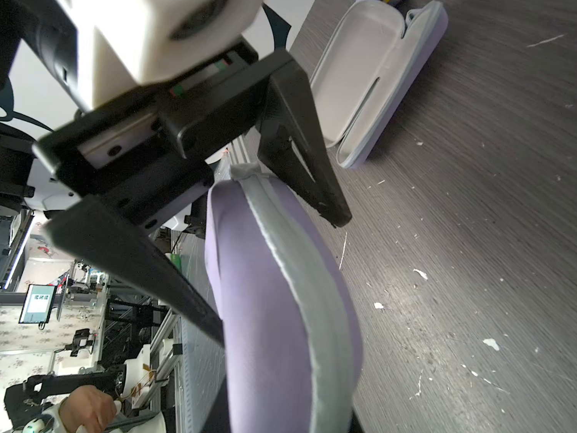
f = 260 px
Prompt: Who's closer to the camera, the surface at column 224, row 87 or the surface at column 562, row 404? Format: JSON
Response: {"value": "surface at column 224, row 87"}

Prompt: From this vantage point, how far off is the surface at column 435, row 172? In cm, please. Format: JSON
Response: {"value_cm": 27.1}

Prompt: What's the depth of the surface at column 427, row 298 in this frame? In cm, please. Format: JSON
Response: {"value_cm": 25.5}

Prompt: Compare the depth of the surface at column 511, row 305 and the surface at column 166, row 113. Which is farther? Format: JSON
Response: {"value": "surface at column 511, row 305"}

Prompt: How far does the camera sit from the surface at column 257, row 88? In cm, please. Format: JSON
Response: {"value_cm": 12.4}

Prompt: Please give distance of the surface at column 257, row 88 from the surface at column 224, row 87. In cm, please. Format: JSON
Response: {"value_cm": 1.6}

